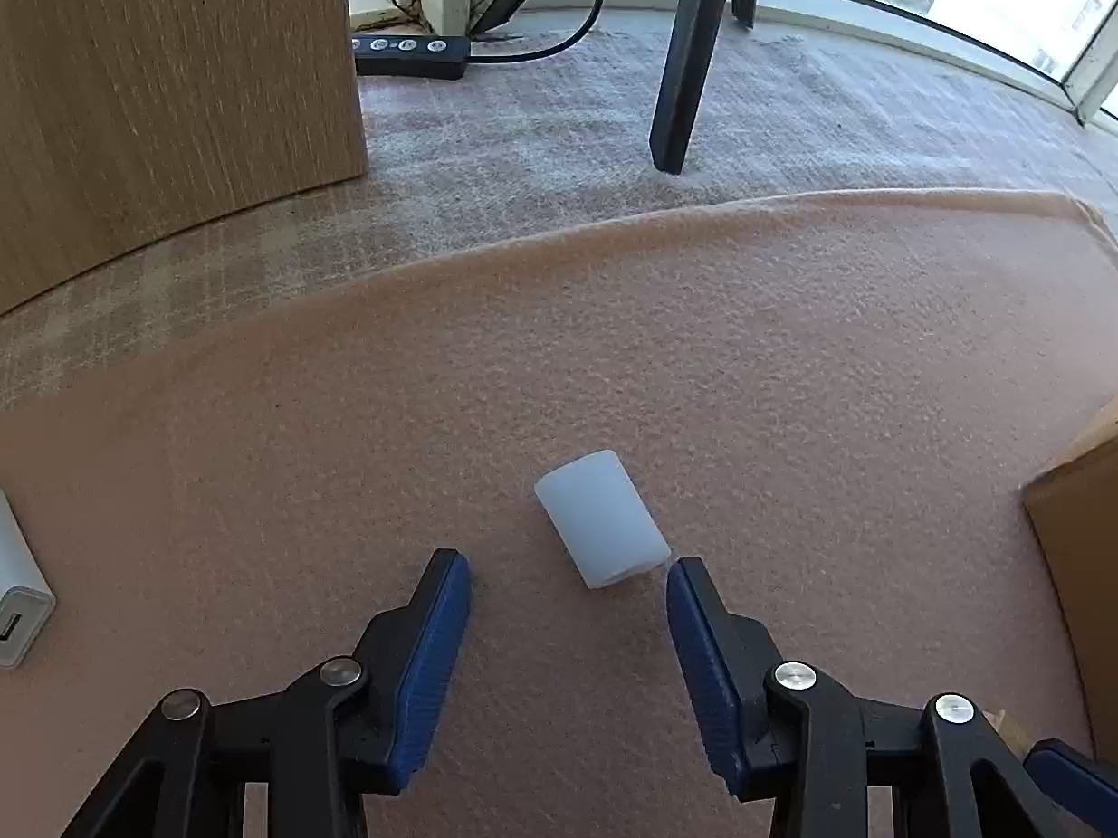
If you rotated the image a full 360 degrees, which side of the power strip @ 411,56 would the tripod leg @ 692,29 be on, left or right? Right.
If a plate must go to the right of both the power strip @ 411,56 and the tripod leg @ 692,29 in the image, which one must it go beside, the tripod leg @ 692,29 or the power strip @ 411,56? The tripod leg.
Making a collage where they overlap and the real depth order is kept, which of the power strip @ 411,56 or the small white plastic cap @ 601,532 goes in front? The small white plastic cap.
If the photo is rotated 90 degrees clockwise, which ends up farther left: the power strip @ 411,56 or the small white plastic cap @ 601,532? The small white plastic cap.
